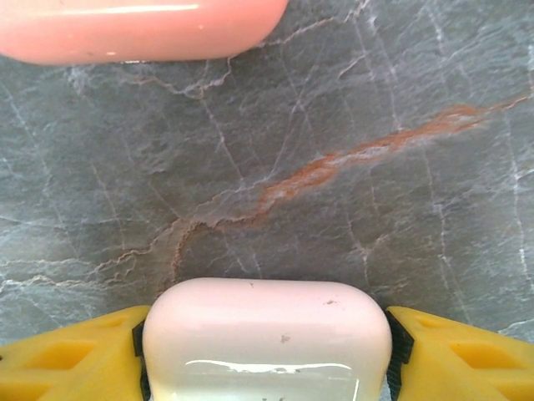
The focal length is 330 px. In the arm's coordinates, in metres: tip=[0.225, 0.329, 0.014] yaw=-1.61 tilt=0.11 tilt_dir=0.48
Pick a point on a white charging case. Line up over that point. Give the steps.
White charging case: at (265, 334)
Spot straight below the gripper: (271, 320)
Gap right in the image ≈ 0.000 m
Gap up in the image ≈ 0.013 m (measured in the arm's xy plane; from this camera angle, the point appears below the landing spot)
Image right, in the arm's axes = (cos(yaw), sin(yaw)) = (cos(-1.61), sin(-1.61)) = (-0.039, -0.999)
Image up, in the arm's axes = (-sin(yaw), cos(yaw)) = (0.999, -0.039)
Move = gap right × image right + gap up × image up = 0.000 × (-0.039, -0.999) + 0.013 × (0.999, -0.039) = (0.013, -0.001) m
Target = tip + move = (0.225, 0.329) + (0.013, -0.001) = (0.238, 0.328) m
Length of the move = √(0.013² + (-0.001)²) = 0.013 m
Lined up before the move (within 0.02 m)? 0.013 < 0.02, so yes
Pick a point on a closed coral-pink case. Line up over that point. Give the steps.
Closed coral-pink case: at (142, 29)
Spot straight below the gripper: (271, 320)
Gap right in the image ≈ -0.019 m
Gap up in the image ≈ 0.073 m
Image right, in the arm's axes = (cos(yaw), sin(yaw)) = (cos(-1.61), sin(-1.61)) = (-0.039, -0.999)
Image up, in the arm's axes = (-sin(yaw), cos(yaw)) = (0.999, -0.039)
Move = gap right × image right + gap up × image up = -0.019 × (-0.039, -0.999) + 0.073 × (0.999, -0.039) = (0.074, 0.016) m
Target = tip + move = (0.225, 0.329) + (0.074, 0.016) = (0.299, 0.345) m
Length of the move = √(0.074² + 0.016²) = 0.076 m
Lined up before the move (within 0.02 m)? 0.076 ≥ 0.02, so no
